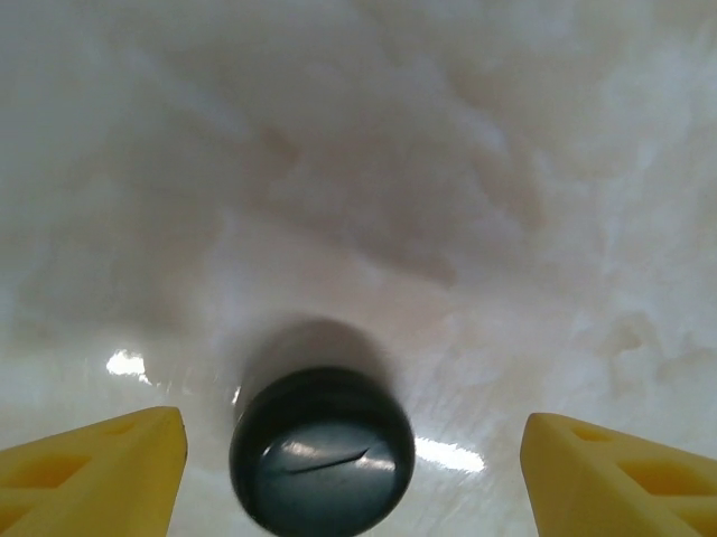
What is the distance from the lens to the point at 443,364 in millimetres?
132

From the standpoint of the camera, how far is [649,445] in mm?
72

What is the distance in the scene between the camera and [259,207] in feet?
0.37

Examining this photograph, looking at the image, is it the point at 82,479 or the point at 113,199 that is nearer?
the point at 82,479

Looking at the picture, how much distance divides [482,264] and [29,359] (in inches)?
4.86

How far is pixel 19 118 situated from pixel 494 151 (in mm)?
116

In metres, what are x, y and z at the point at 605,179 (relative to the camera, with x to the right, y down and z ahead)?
(0.073, -0.027, 0.126)

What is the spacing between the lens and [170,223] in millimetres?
109

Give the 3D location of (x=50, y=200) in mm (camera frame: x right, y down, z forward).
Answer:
(-71, -17, 104)

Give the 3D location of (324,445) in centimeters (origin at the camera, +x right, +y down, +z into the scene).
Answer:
(-0.7, 4.3, 10.8)

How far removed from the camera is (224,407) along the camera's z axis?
0.407 feet

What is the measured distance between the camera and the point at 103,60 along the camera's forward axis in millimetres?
99

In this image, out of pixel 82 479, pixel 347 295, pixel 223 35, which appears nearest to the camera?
pixel 82 479

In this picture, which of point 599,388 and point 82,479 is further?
point 599,388

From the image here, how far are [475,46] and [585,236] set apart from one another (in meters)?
0.06

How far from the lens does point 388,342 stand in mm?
127

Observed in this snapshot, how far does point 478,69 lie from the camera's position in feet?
0.37

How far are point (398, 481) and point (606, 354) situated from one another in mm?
80

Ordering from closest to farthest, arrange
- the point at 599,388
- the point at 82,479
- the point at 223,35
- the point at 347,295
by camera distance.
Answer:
the point at 82,479, the point at 223,35, the point at 347,295, the point at 599,388

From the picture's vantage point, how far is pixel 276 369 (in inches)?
4.87

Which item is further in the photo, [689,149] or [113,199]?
[689,149]

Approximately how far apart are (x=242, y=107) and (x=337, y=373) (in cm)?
7.1

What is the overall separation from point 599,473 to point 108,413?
0.383ft
